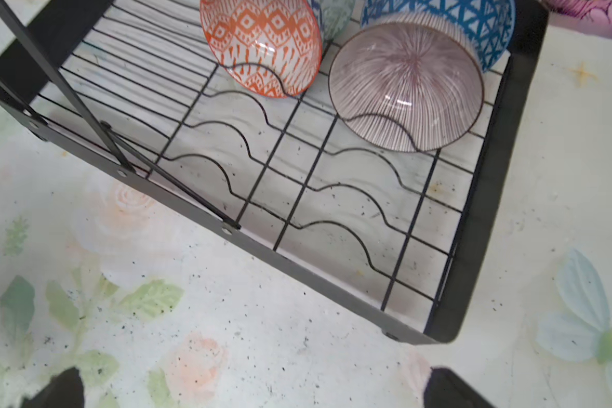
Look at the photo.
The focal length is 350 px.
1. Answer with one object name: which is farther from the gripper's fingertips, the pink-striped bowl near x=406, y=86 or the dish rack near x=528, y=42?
The dish rack.
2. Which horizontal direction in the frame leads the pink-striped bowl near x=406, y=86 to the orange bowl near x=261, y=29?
Left.
